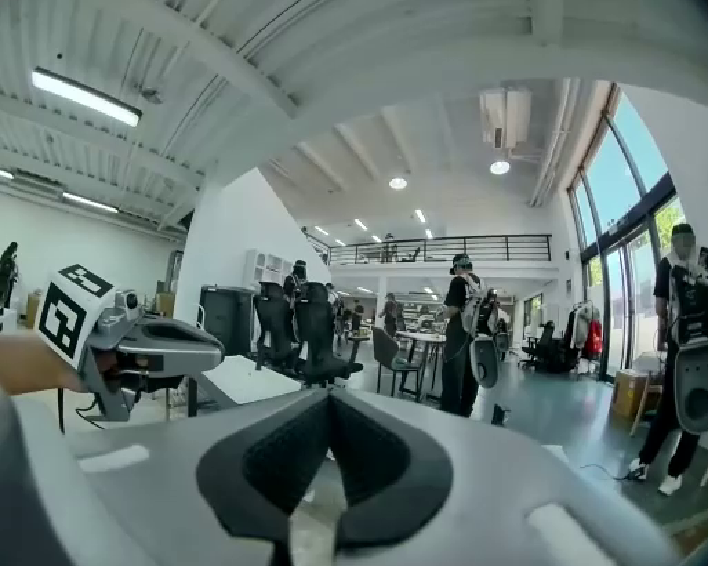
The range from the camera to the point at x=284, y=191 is 7.58 m.
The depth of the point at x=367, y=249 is 7.51 m.
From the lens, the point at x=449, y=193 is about 6.34 m away.
